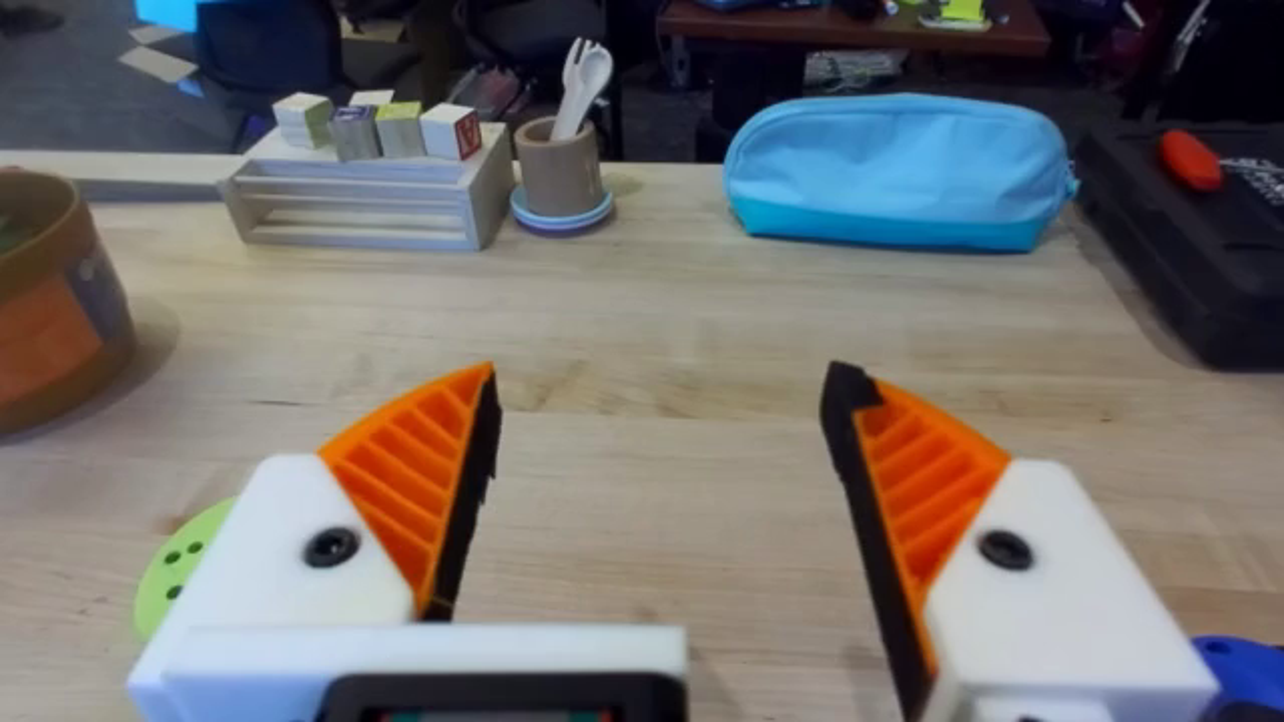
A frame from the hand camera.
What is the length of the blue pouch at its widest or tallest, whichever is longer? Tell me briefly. Around 239 millimetres long.
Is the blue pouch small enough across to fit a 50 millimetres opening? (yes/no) No
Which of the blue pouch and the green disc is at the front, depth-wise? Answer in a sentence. The nearer one is the green disc.
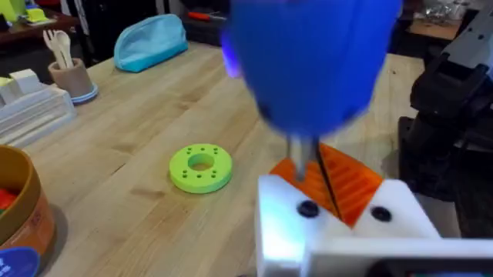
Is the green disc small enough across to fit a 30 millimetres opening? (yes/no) No
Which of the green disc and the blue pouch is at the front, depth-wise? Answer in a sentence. The nearer one is the green disc.
